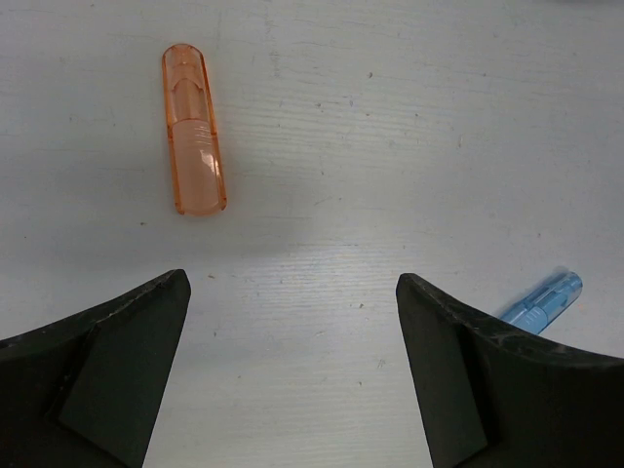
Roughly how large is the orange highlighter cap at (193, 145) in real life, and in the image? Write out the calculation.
Physical size: about 8.5 cm
Edges: (180, 44), (202, 215)
Apparent size = sqrt((202 - 180)^2 + (215 - 44)^2) = 172 px
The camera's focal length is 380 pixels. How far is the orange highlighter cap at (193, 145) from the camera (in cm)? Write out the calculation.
Depth = focal length * physical size / apparent size = 380 * 8.5 / 172 = 18.8 cm
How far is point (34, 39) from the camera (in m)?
0.18
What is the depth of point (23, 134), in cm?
18.9
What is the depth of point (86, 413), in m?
0.08
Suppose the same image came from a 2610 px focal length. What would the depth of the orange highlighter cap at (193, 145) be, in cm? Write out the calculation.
Depth = focal length * physical size / apparent size = 2610 * 8.5 / 172 = 129.0 cm
